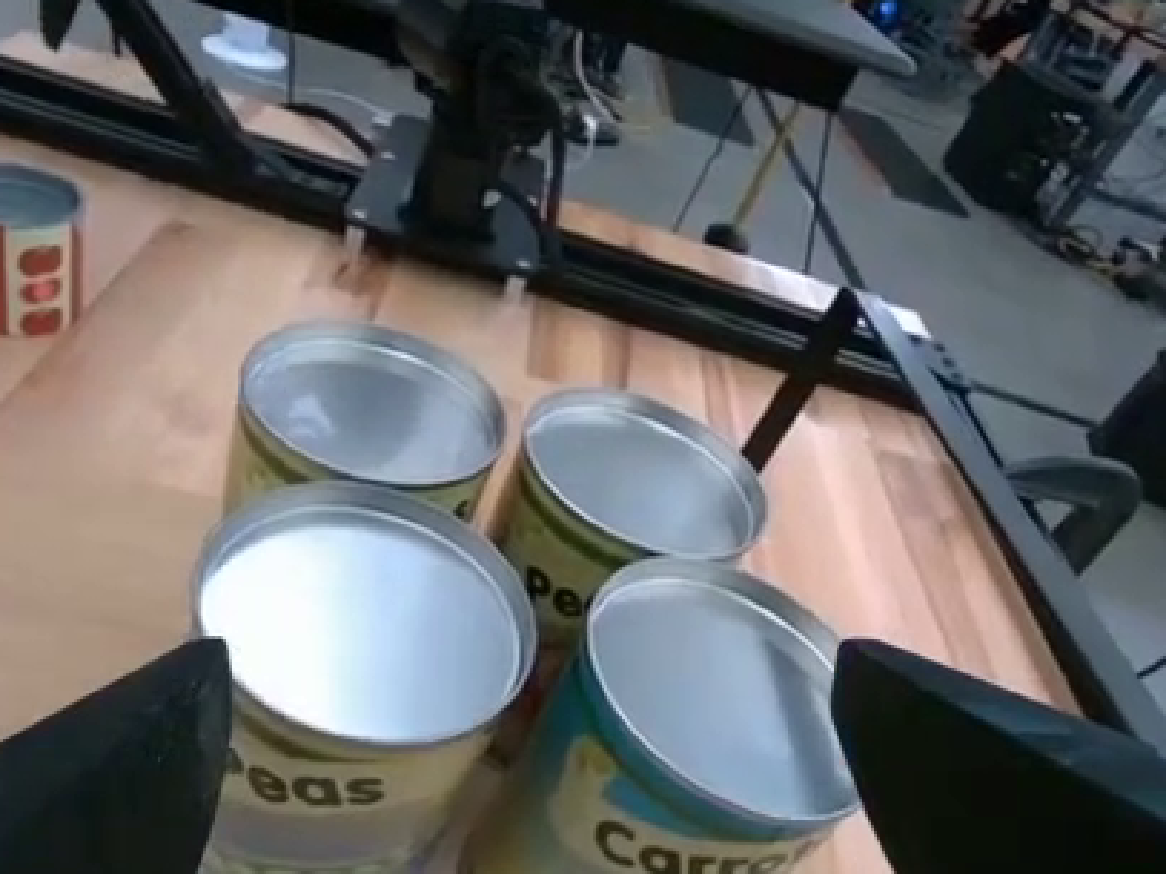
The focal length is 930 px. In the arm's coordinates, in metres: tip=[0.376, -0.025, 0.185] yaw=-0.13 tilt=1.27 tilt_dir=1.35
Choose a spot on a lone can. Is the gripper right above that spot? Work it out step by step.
Lone can: pixel (10, 245)
Spot straight below the gripper: below the image
Error right in the image ≈ -0.181 m
Error up in the image ≈ 0.316 m
Image right, in the arm's axes = (cos(yaw), sin(yaw)) = (cos(-0.13), sin(-0.13)) = (0.992, -0.130)
Image up, in the arm's axes = (-sin(yaw), cos(yaw)) = (0.130, 0.992)
Move = error right × image right + error up × image up = -0.181 × (0.992, -0.130) + 0.316 × (0.130, 0.992) = (-0.138, 0.337) m
Goal = tip + move = (0.376, -0.025) + (-0.138, 0.337) = (0.238, 0.312) m
Distance to move = √((-0.138)² + 0.337²) = 0.364 m
Lined up (within 0.02 m)? 0.364 ≥ 0.02, so no
